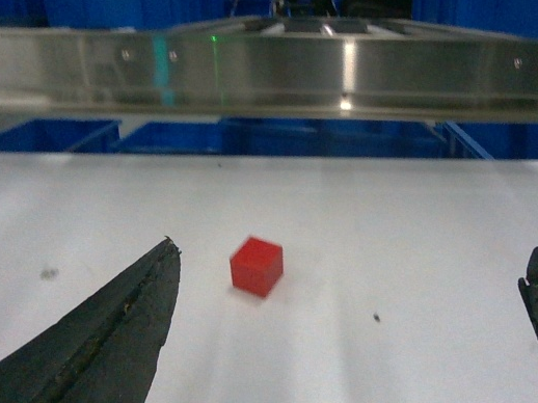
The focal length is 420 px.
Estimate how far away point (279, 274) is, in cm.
38.0
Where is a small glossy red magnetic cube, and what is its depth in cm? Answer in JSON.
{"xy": [256, 262], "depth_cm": 35.8}
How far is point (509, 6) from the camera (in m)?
0.922
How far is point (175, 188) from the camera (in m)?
0.521
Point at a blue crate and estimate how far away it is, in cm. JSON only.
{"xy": [103, 133], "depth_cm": 139.7}
